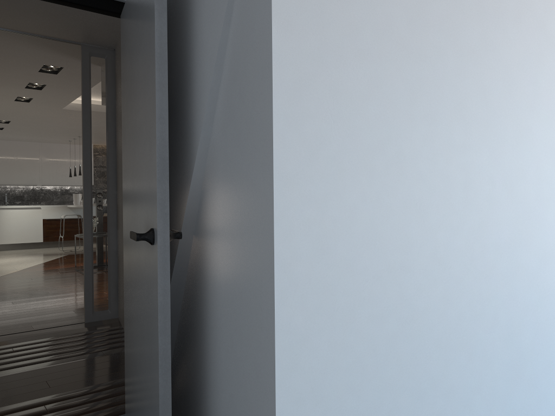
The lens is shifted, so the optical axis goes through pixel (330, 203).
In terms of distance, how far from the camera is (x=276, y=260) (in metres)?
1.19

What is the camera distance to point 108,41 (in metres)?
4.21

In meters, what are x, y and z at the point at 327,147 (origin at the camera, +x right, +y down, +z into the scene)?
(-0.01, -0.15, 1.26)

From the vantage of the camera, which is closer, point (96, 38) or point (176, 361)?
point (176, 361)

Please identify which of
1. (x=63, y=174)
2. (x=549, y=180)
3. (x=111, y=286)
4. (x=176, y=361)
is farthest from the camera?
(x=63, y=174)

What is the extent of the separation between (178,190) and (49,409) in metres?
1.56

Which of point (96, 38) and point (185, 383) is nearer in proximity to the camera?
point (185, 383)

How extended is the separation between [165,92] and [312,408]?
3.66 ft

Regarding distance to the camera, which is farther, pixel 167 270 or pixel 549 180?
pixel 549 180

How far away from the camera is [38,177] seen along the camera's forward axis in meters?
11.3

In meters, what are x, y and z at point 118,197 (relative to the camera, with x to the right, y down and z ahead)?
(-1.91, -0.05, 4.31)

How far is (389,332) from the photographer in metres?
1.38

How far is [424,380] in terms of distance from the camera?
56.8 inches

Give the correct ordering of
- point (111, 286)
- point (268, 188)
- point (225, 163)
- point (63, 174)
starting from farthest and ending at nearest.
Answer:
1. point (63, 174)
2. point (111, 286)
3. point (225, 163)
4. point (268, 188)

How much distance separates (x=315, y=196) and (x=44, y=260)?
923 centimetres

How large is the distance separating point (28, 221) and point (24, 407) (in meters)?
9.92

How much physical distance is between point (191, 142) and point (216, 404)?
93 cm

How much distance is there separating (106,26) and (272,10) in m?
3.27

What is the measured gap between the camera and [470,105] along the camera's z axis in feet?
5.06

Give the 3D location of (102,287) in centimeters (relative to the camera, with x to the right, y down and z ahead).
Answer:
(-209, 78, 438)

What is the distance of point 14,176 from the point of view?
11024 millimetres

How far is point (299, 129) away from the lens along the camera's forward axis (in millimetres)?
1223

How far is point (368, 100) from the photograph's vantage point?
133 centimetres
